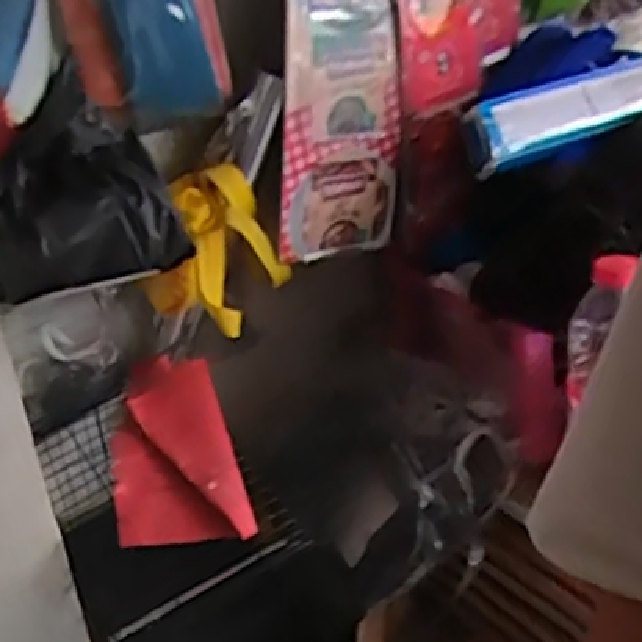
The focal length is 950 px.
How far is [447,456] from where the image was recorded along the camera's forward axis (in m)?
0.874

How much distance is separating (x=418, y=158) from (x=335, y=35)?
14.8 cm

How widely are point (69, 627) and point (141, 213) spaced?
15.59 inches

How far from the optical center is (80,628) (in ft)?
2.823

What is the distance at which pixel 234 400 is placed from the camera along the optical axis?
962mm

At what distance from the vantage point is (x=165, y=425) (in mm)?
851

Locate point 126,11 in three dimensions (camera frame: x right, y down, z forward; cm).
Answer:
(-16.2, -25.6, 79.1)

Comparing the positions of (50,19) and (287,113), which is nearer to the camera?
(50,19)

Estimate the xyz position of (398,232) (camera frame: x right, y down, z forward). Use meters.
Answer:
(0.078, -0.089, 0.971)

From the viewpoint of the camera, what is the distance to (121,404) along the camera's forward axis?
880mm

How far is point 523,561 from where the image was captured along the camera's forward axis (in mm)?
841

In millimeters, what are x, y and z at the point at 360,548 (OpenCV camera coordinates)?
(38, 217, 895)

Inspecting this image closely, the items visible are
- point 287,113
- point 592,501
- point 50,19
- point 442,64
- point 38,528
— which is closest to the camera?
point 592,501

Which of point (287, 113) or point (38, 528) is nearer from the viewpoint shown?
point (38, 528)

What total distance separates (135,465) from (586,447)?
1.674 ft

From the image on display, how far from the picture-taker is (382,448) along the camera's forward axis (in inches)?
37.26

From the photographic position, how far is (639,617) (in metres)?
0.406

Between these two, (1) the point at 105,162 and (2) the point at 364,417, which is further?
(2) the point at 364,417

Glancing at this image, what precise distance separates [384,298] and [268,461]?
0.209 metres

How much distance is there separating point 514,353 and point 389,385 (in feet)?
0.573

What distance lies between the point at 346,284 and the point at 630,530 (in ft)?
2.074

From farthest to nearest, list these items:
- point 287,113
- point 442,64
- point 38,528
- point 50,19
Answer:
1. point 442,64
2. point 287,113
3. point 38,528
4. point 50,19

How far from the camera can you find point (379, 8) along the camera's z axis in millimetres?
877
